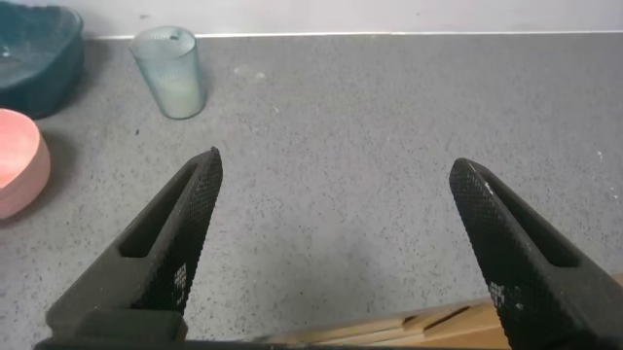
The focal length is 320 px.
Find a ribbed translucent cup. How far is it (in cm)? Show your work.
Location: (163, 48)
Edge pixels: (147, 83), (197, 60)
Apparent size = √((197 − 147)² + (83 − 60)²) = 55 px
Actual size ≈ 7.6 cm
Distance from the camera = focal length × actual size / apparent size = 320 × 7.6 / 55 = 44.2 cm
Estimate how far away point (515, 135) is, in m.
0.526
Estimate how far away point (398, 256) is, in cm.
38.2
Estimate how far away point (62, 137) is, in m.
0.448
